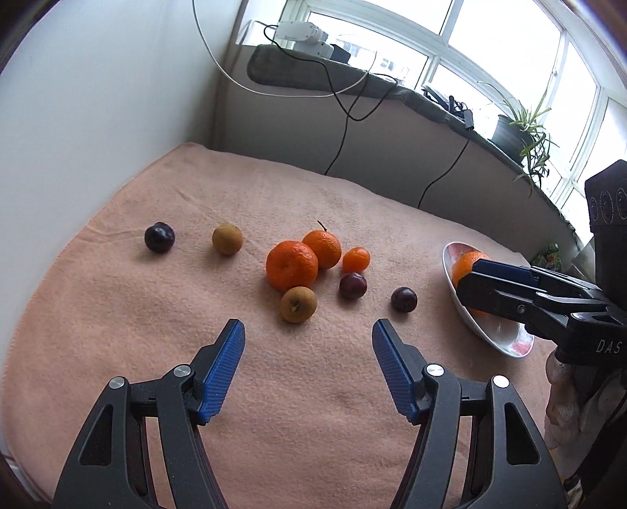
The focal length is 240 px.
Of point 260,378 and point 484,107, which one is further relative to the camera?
point 484,107

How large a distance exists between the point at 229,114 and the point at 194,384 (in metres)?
0.510

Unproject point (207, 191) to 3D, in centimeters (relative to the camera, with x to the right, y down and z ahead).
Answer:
(-11.8, -8.0, 25.6)

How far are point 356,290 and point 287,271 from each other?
0.063 meters

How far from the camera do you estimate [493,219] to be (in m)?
0.549

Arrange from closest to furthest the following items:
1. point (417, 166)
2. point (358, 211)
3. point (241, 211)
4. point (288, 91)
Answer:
point (241, 211), point (358, 211), point (288, 91), point (417, 166)

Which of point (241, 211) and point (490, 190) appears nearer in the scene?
point (241, 211)

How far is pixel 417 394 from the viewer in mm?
66

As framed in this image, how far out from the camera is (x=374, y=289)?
0.224m

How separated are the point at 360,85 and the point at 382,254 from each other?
1.133ft

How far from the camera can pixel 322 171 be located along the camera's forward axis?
1.613 ft

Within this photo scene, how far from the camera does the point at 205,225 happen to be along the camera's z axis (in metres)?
0.218

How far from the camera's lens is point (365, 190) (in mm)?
372

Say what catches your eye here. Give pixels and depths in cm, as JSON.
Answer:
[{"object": "brown fruit", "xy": [298, 304], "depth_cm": 16.5}]

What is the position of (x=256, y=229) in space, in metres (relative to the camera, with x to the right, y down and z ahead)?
(-0.052, -0.030, 0.235)

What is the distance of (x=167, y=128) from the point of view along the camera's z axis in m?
0.262

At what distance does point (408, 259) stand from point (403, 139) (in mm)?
308

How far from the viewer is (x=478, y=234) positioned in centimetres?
42.5
